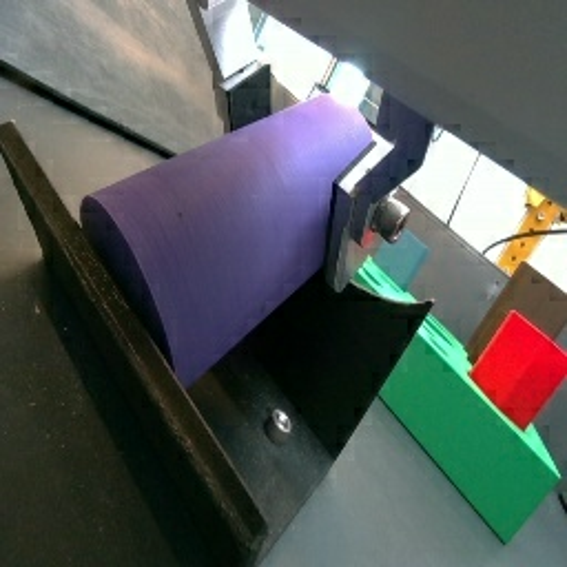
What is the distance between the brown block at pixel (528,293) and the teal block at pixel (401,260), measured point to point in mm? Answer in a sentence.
Between the brown block at pixel (528,293) and the teal block at pixel (401,260), the distance is 138 mm.

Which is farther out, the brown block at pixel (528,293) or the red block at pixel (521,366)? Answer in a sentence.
Between the brown block at pixel (528,293) and the red block at pixel (521,366), the greater distance from the camera belongs to the brown block.

